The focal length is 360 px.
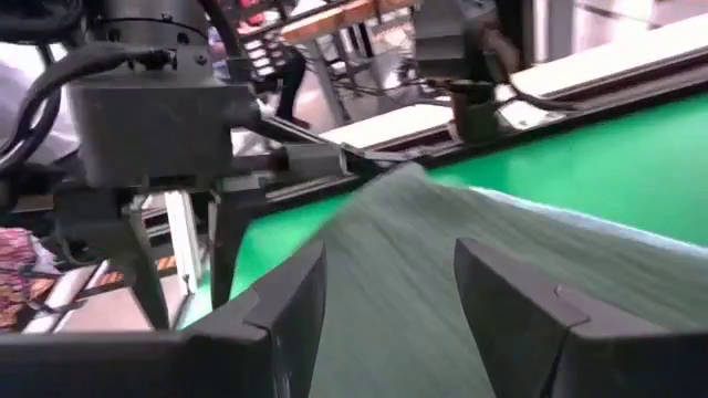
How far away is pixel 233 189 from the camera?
0.188 meters

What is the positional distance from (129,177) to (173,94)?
0.041 metres

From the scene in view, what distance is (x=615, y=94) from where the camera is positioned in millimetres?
425

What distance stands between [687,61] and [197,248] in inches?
24.65

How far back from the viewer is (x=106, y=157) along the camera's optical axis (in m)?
0.147

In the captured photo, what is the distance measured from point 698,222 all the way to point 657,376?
1.083ft

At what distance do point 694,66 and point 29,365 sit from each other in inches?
24.03

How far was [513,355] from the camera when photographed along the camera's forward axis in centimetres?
7.3

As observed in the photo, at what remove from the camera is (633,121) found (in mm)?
395

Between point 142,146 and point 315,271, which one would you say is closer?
point 315,271

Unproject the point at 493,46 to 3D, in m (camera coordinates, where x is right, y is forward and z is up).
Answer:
(0.141, 0.354, 0.152)

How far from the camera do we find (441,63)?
0.366 meters

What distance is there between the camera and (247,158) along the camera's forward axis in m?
0.194

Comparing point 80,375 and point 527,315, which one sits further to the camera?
point 527,315

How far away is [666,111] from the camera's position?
390 millimetres

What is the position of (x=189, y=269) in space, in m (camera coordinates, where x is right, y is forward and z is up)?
(-0.189, 0.413, -0.081)

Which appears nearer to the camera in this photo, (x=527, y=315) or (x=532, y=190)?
(x=527, y=315)

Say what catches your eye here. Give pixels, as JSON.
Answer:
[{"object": "dark green garment", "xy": [443, 254]}]
